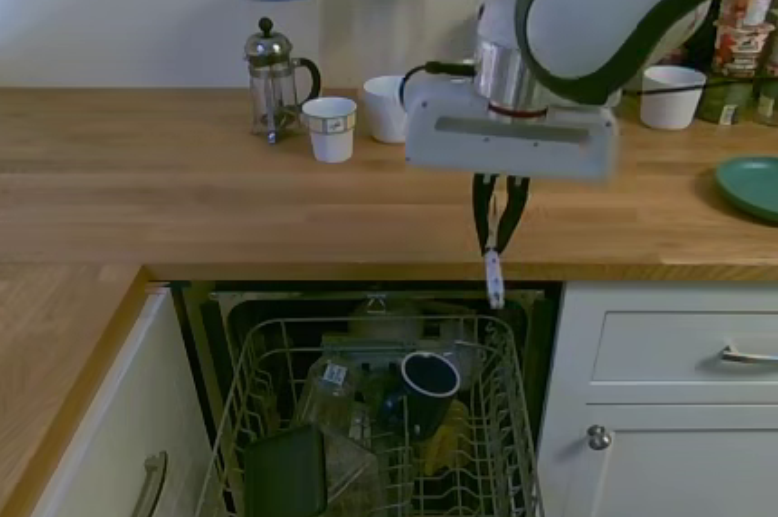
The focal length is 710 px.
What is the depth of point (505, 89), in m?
0.616
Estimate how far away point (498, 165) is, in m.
0.686
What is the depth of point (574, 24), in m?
0.465
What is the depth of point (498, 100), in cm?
64.0
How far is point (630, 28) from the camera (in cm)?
45.5
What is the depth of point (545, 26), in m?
0.477
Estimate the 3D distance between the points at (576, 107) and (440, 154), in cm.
13.0
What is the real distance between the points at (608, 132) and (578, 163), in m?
0.040
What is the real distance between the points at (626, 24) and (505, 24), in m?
0.158
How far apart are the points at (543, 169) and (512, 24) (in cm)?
14.5
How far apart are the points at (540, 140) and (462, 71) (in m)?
0.096
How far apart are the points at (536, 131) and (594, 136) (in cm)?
5.4
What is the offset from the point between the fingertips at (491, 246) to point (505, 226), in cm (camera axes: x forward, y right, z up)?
-2.9, 1.2, 1.7
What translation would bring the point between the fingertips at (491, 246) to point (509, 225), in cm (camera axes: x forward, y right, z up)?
-3.0, 1.5, 1.9
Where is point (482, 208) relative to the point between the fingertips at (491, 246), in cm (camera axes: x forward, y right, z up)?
-4.1, -1.4, 3.3
